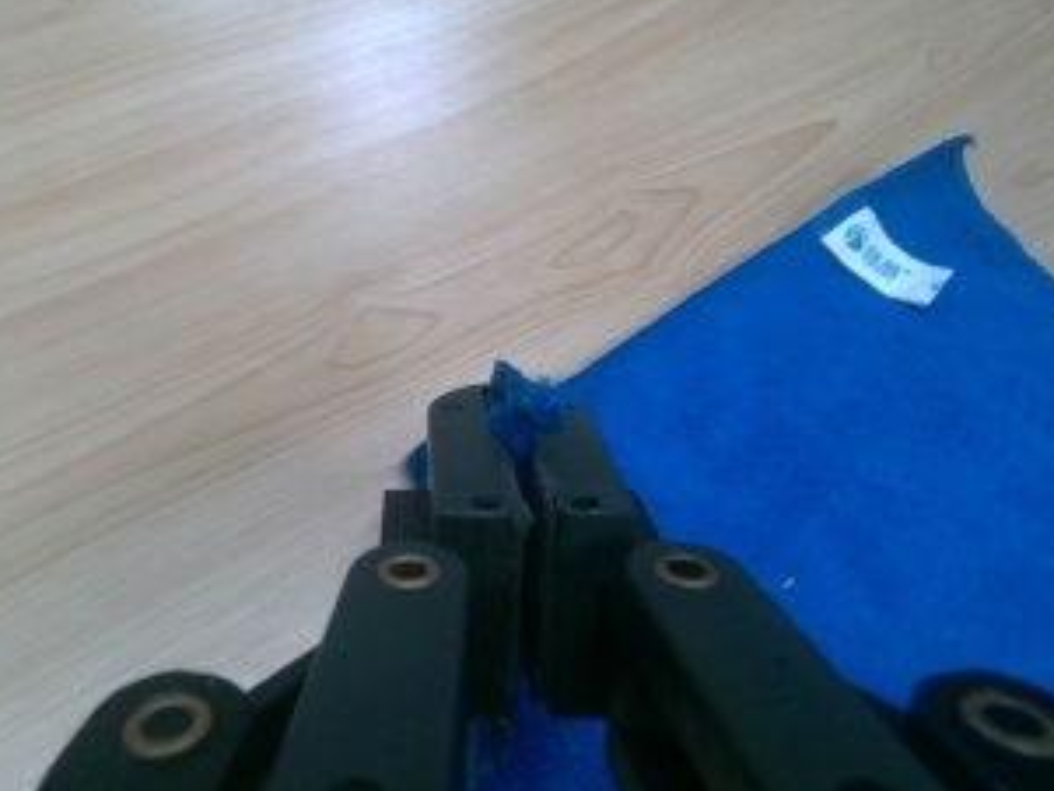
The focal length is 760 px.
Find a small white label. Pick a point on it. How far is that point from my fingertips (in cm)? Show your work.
Where the fingertips would meet: pixel (485, 456), depth ≈ 11.4 cm
Small white label: pixel (901, 274), depth ≈ 21.9 cm
Forward = object depth − fingertip depth = 21.9 − 11.4 = 10.5 cm
Right of the fingertips ≈ 13.0 cm
Down from the fingertips ≈ -4.6 cm
Total distance = √(forward² + right² + down²) = √(10.5² + 13.0² + (-4.6)²) = 17.3 cm
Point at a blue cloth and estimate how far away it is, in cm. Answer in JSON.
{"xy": [908, 449], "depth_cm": 18.8}
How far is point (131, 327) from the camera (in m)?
0.19
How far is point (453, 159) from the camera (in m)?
0.23
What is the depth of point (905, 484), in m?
0.18
